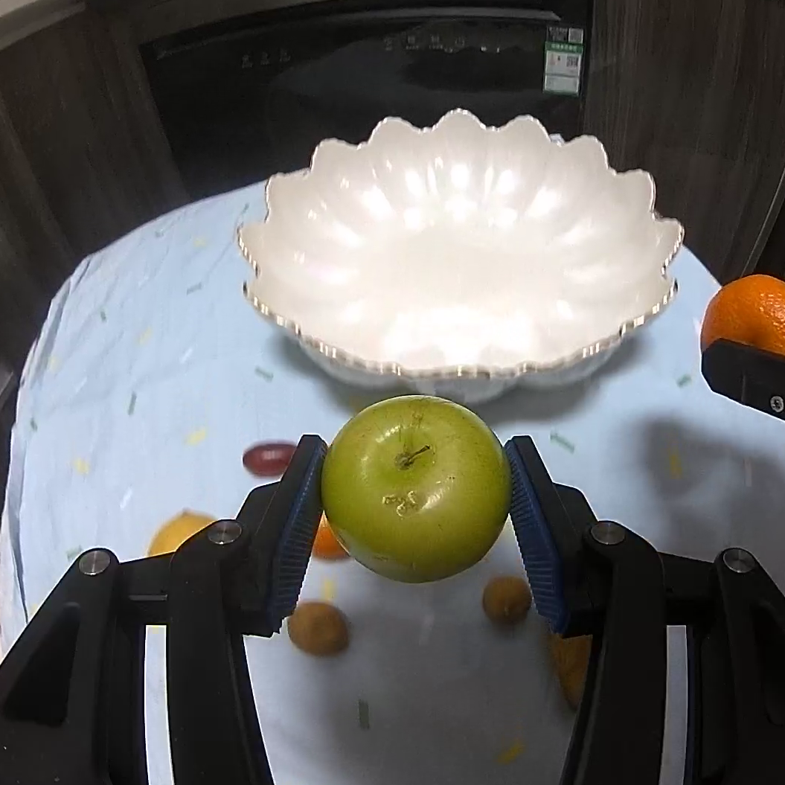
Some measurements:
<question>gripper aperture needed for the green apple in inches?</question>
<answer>1.7</answer>
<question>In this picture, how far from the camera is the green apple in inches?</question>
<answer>3.7</answer>
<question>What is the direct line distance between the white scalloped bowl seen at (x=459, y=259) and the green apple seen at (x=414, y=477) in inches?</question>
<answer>10.1</answer>
